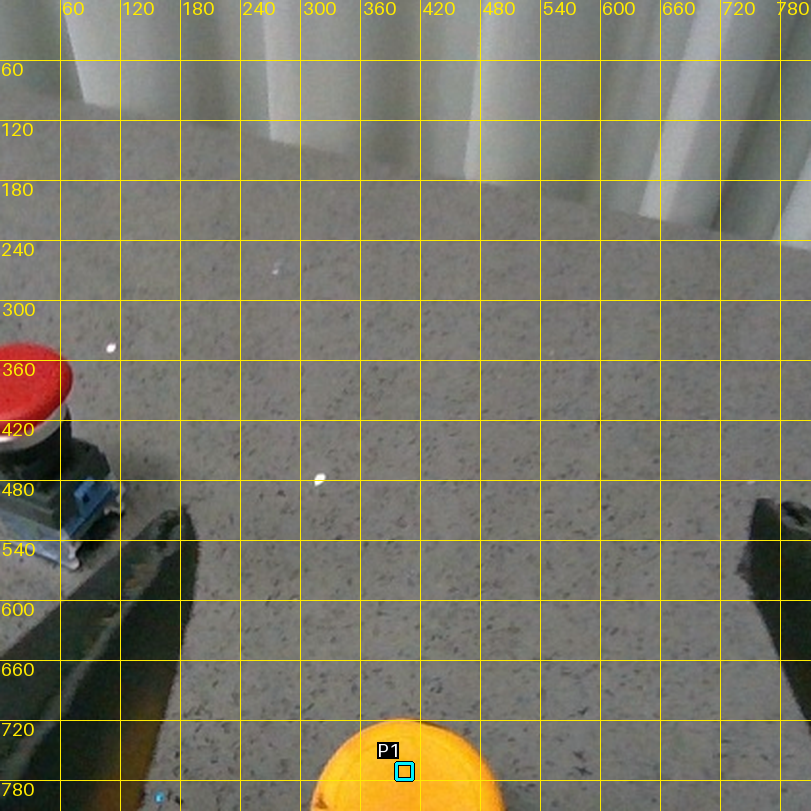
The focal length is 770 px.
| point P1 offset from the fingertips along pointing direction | 0.016 m |
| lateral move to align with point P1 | left 0.004 m |
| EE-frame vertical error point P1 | down 0.080 m |
